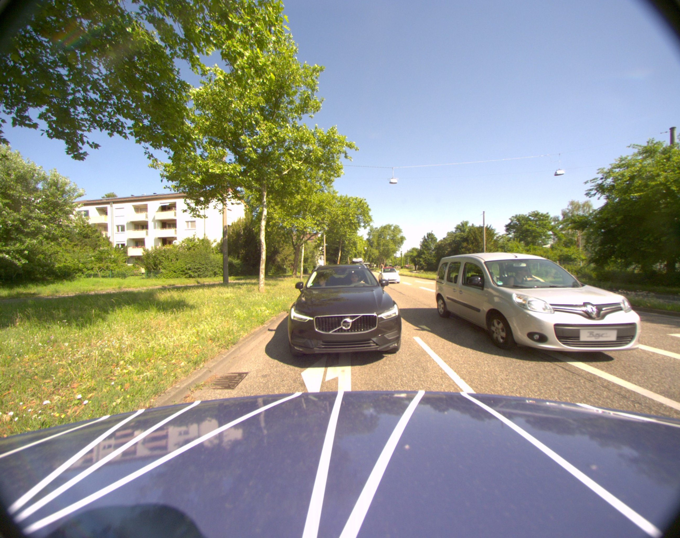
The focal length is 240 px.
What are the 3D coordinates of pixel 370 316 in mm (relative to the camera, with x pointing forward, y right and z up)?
(3623, 438, -673)

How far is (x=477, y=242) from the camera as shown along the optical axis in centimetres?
4491

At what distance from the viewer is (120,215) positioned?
39337mm

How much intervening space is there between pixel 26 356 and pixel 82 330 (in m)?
1.73

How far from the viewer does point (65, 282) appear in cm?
1809

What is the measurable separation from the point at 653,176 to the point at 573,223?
432 centimetres

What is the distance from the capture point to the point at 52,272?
18738 millimetres

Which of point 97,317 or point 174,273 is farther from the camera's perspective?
point 174,273

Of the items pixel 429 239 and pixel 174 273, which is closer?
pixel 174 273

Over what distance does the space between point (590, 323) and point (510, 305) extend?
94 centimetres

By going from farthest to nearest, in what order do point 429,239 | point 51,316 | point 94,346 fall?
point 429,239 > point 51,316 > point 94,346

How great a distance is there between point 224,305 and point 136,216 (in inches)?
1609

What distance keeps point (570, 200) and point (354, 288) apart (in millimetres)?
68563

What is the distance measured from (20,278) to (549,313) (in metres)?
33.9

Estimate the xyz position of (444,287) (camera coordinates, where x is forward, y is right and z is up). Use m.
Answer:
(6.43, 2.79, -0.43)

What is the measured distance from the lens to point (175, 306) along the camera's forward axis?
30.2 feet

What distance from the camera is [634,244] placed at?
14.7 meters

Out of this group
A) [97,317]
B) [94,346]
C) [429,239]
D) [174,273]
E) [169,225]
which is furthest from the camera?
[429,239]

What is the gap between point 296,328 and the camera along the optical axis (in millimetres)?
3758

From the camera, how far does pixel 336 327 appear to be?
357cm

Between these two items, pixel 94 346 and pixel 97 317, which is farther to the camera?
pixel 97 317

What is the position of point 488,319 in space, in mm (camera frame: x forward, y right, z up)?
(4448, 2745, -878)

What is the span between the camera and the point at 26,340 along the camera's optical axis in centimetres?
526
